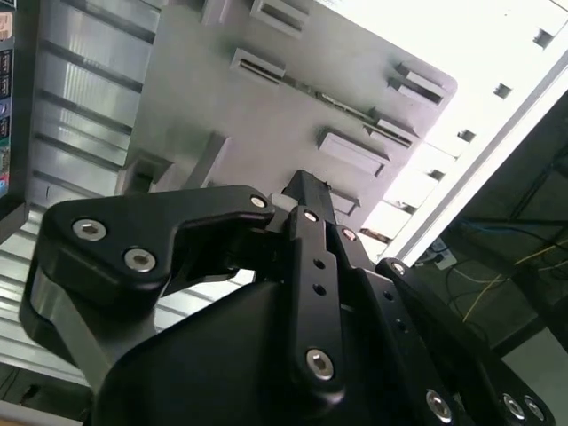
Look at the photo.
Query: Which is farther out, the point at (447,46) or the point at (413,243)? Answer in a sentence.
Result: For the point at (447,46) versus the point at (413,243), the deeper object is the point at (413,243).
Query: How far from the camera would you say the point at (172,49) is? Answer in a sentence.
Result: The camera depth at the point at (172,49) is 25.5 cm.
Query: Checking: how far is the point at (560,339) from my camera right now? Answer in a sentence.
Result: The point at (560,339) sits 106.2 cm from the camera.
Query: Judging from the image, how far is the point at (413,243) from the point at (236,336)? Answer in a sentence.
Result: The distance of the point at (413,243) from the point at (236,336) is about 30.8 cm.
